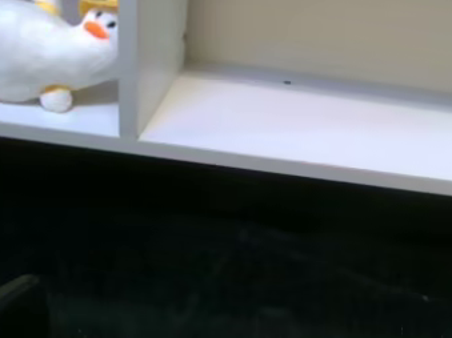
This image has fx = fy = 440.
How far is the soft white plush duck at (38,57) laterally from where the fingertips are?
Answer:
left 0.158 m
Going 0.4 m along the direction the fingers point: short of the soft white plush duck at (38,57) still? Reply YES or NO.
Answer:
NO
